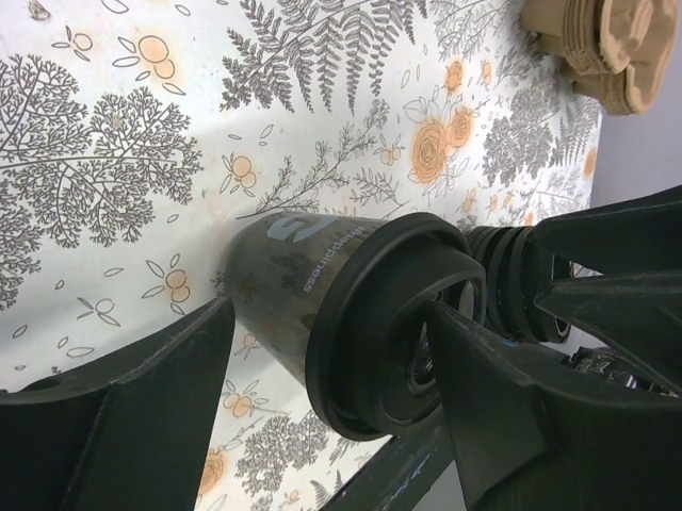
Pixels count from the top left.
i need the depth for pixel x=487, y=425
0.092 metres
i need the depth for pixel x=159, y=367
0.087 metres
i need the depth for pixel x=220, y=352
0.134 metres
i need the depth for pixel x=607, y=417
0.052 metres
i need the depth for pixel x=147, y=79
0.162 metres
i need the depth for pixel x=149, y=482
0.084 metres
